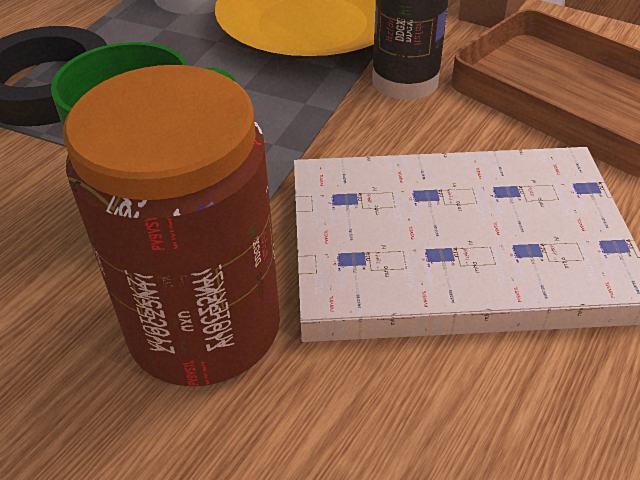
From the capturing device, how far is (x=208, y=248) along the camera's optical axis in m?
0.310

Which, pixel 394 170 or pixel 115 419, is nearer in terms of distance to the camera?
pixel 115 419

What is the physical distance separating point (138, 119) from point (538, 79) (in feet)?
1.276

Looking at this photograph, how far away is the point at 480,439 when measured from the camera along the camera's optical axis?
0.362 meters

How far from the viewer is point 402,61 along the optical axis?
54.7cm

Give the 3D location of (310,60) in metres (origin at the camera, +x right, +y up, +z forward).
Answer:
(-0.008, 0.155, 0.611)

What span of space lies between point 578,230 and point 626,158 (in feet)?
0.318

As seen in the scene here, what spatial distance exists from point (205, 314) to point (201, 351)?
0.095 feet

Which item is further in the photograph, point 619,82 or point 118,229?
point 619,82

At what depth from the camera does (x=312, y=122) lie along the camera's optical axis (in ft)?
1.800

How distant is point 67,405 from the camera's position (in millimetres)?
379

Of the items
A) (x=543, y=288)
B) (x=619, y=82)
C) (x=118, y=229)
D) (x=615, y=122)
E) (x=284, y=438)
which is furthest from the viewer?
(x=619, y=82)

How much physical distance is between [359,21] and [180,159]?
41.1 cm

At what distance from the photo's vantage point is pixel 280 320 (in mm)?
417

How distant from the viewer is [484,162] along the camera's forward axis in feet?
1.590

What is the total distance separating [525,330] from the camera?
40.9 cm

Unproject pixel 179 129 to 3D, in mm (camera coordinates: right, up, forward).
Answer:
(-59, 47, 298)

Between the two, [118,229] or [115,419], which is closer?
[118,229]

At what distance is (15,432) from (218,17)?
1.298 ft

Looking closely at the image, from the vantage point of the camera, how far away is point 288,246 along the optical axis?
18.07 inches

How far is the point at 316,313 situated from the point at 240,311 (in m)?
0.059

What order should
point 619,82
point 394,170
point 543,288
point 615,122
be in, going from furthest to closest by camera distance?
point 619,82
point 615,122
point 394,170
point 543,288

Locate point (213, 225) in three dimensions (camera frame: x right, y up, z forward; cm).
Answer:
(-4.6, 0.6, 30.2)
